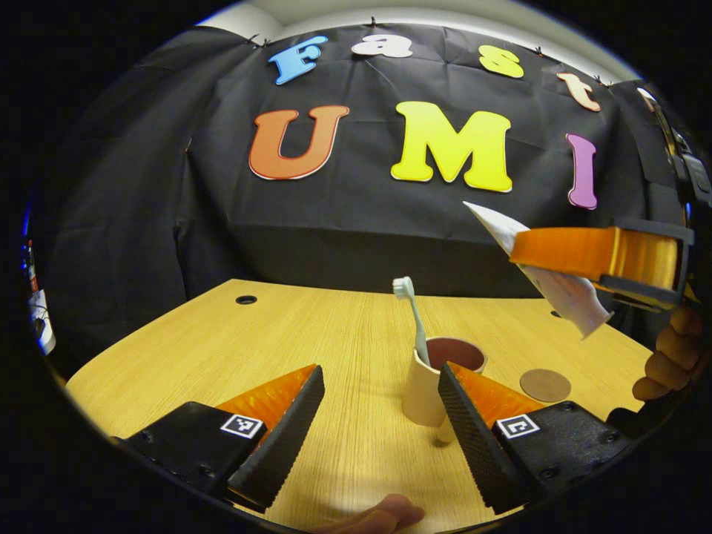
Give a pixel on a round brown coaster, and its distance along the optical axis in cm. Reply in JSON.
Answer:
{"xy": [545, 385], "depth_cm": 22.2}

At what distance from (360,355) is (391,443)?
175 millimetres

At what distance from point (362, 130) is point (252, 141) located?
1.094 feet

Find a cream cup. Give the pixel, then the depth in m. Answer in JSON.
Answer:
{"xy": [424, 385], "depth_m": 0.187}

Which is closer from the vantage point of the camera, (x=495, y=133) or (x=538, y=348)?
(x=538, y=348)

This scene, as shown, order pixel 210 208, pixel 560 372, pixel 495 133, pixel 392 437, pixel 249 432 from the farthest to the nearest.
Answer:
1. pixel 210 208
2. pixel 495 133
3. pixel 560 372
4. pixel 392 437
5. pixel 249 432

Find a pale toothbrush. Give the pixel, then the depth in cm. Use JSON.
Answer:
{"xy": [421, 343], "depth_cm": 20.9}

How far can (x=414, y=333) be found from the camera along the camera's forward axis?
0.416 m

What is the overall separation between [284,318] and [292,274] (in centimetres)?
21.8

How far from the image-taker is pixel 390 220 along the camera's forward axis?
57.9 centimetres

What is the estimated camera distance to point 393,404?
0.755 ft

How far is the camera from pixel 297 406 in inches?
3.64

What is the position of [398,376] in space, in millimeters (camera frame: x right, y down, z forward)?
(54, 168, 286)

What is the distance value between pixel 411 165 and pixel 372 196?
5.59 inches

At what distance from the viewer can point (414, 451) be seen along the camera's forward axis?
0.156 meters

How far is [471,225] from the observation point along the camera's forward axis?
557 mm

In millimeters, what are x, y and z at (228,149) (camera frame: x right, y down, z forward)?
(-407, -409, 573)

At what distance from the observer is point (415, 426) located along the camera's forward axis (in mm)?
191

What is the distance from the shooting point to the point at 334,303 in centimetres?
54.2

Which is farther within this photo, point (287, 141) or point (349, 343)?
point (287, 141)
